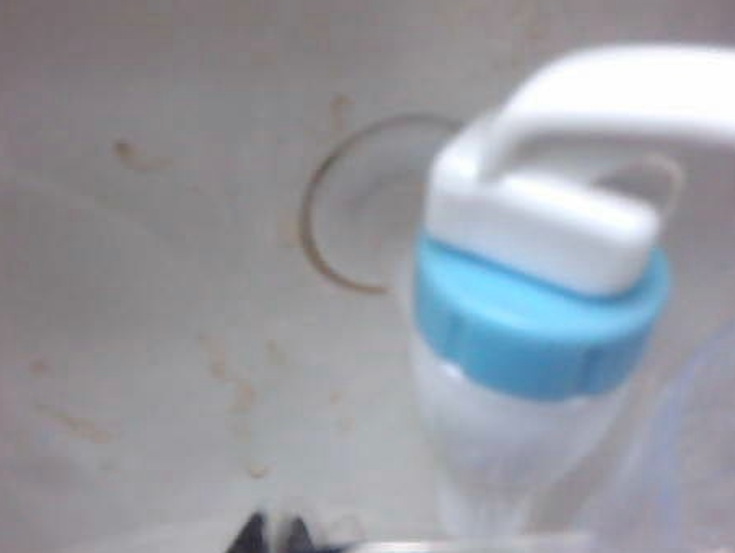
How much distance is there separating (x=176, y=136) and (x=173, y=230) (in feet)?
0.053

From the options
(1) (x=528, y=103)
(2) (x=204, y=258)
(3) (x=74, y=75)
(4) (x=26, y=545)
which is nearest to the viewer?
(1) (x=528, y=103)

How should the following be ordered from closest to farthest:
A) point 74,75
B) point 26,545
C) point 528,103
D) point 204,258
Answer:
point 528,103, point 74,75, point 204,258, point 26,545

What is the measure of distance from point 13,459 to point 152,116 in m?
0.071

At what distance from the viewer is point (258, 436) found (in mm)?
147

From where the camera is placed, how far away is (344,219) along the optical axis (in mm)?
121

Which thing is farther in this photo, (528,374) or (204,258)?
(204,258)

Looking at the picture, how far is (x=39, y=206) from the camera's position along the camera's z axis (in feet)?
0.343

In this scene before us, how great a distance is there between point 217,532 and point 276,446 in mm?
26

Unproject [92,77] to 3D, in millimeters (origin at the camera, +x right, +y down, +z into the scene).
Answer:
(-37, -26, 96)

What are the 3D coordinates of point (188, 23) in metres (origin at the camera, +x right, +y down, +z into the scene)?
(-0.024, -0.033, 0.096)

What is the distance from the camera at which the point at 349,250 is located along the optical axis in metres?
0.126

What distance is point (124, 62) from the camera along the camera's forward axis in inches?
3.78

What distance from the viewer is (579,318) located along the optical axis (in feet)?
0.229

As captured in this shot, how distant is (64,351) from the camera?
0.121 metres

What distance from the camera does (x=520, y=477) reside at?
0.265ft

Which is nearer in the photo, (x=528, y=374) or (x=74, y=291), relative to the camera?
(x=528, y=374)

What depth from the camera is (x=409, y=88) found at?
11.0 cm

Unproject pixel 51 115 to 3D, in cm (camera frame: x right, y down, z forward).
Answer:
(-4.2, -2.2, 9.7)

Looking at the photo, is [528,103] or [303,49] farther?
[303,49]

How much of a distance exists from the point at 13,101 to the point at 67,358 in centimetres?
4.6

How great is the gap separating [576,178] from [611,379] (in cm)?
2.1
